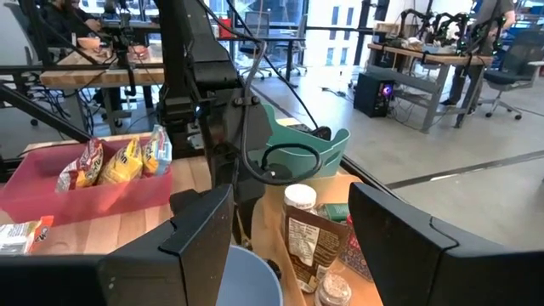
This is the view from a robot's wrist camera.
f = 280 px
Taking depth into account, the surface at x=152, y=252 and the surface at x=289, y=110 are 363 centimetres apart.
Taking depth into account, the surface at x=363, y=105 and the surface at x=432, y=240 are 385 centimetres apart.
Taking depth into account, the surface at x=289, y=39 and the surface at x=318, y=268 are 452 centimetres apart.
The depth of the surface at x=318, y=268 is 36 centimetres.
The distance from the camera to the surface at x=152, y=252 comes out to 6 centimetres.
